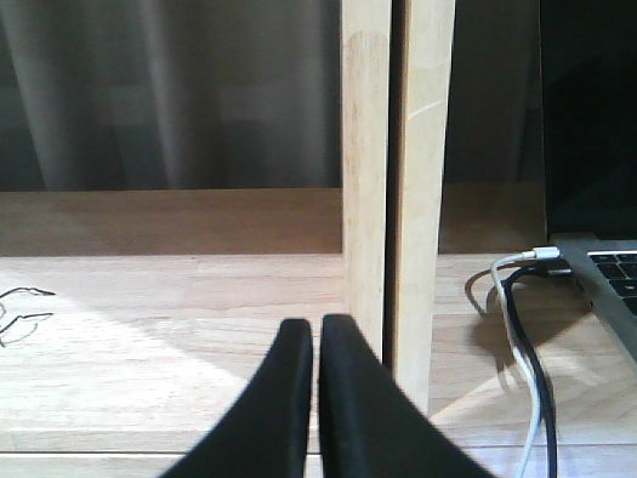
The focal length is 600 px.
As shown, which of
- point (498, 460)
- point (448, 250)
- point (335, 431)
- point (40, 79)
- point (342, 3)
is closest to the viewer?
point (335, 431)

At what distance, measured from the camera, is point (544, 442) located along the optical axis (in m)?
0.318

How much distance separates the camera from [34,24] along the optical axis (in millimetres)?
568

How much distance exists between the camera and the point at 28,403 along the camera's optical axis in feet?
1.106

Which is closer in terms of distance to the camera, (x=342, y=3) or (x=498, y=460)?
(x=342, y=3)

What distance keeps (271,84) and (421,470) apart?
23.00 inches

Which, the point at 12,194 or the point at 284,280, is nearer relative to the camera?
the point at 284,280

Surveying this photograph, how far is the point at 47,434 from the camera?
0.322 metres

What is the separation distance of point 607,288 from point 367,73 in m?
0.257

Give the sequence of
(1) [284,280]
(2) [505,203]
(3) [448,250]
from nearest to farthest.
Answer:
(1) [284,280] → (3) [448,250] → (2) [505,203]

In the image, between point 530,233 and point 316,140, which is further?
point 316,140

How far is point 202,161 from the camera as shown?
655mm

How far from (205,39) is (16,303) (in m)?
0.315

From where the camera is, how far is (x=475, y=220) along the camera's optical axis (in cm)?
51.4

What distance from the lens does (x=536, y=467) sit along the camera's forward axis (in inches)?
12.70

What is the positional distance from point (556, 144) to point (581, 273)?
0.106 m

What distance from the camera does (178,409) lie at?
331 mm

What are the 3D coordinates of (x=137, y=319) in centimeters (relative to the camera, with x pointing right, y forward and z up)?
(-11.9, 40.0, -5.3)

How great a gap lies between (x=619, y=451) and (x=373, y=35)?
0.254m

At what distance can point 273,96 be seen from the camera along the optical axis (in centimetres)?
62.5

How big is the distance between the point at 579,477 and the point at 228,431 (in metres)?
0.314

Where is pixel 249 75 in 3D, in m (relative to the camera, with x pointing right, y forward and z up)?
(-0.071, 0.615, 0.169)

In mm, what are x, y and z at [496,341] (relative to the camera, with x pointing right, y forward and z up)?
(109, 375, -63)
